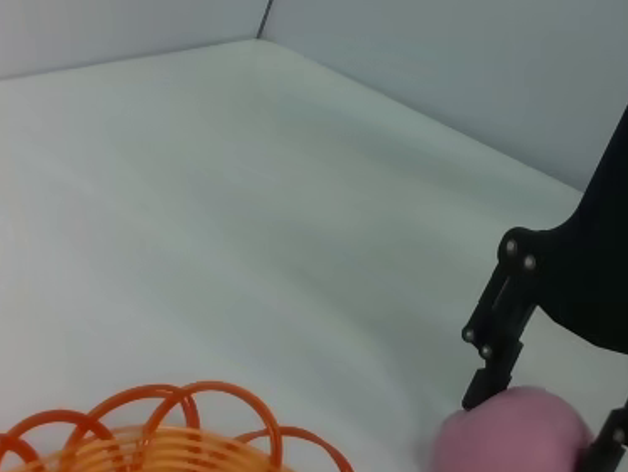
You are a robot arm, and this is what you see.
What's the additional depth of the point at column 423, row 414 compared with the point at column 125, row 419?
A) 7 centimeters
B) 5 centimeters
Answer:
A
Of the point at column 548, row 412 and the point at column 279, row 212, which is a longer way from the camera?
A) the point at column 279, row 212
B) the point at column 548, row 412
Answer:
A
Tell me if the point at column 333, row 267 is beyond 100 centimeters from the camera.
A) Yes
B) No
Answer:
B
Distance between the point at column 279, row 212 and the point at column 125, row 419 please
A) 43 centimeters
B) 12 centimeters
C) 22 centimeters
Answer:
C
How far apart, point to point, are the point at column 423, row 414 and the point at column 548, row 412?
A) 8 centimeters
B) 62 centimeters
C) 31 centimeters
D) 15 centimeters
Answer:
A
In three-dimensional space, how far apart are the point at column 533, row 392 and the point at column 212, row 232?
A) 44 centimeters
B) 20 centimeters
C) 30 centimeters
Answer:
B
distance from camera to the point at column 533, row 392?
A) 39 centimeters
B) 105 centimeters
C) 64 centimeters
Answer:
A
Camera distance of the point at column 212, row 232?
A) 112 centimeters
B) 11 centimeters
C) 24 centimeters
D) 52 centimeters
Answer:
D
